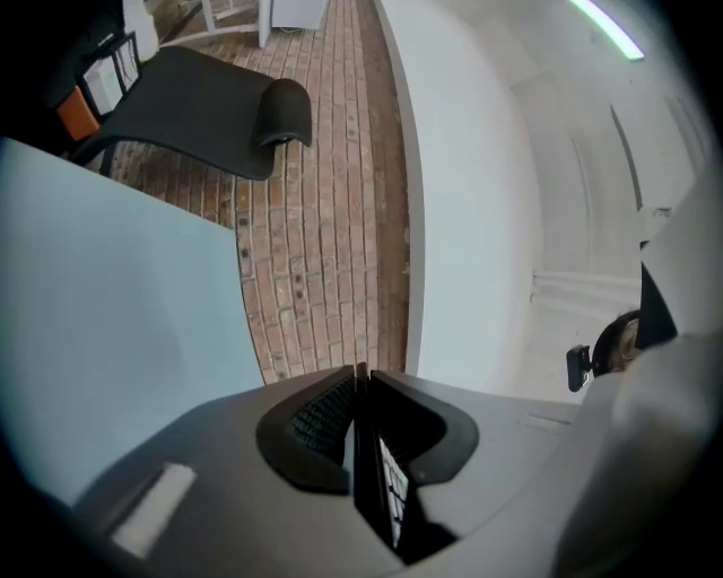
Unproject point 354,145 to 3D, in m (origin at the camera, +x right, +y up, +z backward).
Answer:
(-0.031, 0.591, -0.588)

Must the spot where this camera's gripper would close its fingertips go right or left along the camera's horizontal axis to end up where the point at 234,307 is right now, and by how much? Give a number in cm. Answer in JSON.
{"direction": "left", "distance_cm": 40.8}

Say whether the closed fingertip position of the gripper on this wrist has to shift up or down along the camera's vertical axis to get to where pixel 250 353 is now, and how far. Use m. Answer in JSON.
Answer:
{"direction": "down", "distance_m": 0.191}

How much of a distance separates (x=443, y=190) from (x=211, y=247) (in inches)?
32.04

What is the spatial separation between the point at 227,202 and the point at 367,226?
53.1 centimetres

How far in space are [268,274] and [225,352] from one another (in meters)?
0.30

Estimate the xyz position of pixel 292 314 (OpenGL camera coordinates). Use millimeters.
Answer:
(-264, -104, -615)

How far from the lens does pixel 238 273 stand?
1.708 feet

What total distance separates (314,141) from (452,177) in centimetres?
58.8

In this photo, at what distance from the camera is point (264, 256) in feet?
1.80

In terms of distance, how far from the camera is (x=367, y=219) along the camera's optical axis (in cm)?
66.5

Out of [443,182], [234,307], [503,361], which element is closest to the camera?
[234,307]

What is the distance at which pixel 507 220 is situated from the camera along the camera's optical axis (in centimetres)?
82.2

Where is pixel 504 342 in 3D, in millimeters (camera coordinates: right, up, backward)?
(1068, -417, -1027)

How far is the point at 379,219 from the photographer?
682 mm

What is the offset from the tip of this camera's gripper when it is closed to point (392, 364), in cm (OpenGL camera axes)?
(15.2, -34.8, -72.6)

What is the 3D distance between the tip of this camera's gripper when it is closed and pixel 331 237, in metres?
0.58

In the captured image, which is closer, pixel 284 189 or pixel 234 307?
pixel 234 307

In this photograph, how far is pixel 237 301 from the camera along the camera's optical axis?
496mm

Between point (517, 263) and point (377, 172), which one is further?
point (517, 263)

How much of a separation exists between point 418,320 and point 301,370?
0.55 m

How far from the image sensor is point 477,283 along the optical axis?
76.4 cm

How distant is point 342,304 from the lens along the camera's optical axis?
2.245 ft

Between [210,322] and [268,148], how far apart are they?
49.2 centimetres

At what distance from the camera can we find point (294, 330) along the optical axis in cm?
62.7

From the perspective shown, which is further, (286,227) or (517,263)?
(517,263)

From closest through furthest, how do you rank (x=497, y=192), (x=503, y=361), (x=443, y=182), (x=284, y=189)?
(x=284, y=189) → (x=443, y=182) → (x=497, y=192) → (x=503, y=361)
